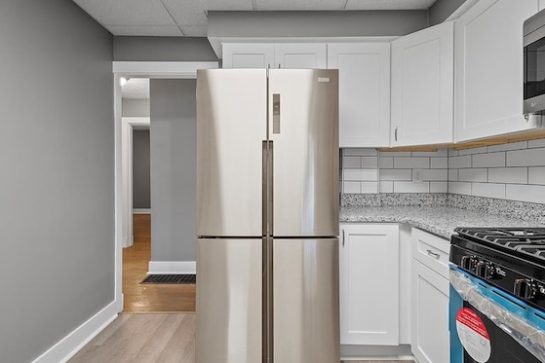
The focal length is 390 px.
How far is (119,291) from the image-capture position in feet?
10.8

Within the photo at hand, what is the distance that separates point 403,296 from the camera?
7.76 ft

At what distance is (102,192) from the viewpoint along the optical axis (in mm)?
3037

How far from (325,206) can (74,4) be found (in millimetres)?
2149

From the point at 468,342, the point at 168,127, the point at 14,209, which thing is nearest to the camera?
the point at 468,342

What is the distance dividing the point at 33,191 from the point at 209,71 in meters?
1.20

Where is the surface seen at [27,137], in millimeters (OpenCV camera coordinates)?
(-1350, -242, 2128)

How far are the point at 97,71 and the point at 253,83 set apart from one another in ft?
4.89

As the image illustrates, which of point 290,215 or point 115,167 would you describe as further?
point 115,167

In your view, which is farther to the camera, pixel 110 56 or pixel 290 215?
pixel 110 56

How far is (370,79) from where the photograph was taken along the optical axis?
2696mm

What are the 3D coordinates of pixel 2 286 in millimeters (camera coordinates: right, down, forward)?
(-1337, 521, 1914)

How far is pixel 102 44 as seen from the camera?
120 inches

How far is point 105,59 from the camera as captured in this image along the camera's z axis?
309 centimetres

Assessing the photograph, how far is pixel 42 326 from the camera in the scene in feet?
7.35

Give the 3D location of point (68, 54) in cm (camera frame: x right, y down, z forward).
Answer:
(-134, -83, 253)

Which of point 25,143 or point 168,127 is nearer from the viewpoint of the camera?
point 25,143

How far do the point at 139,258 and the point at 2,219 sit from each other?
357 centimetres

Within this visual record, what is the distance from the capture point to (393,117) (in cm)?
267

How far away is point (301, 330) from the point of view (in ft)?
7.19

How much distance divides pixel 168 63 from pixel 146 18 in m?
0.45

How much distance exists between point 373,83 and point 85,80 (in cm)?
204

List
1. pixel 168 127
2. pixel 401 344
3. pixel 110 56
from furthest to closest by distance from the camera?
pixel 168 127
pixel 110 56
pixel 401 344
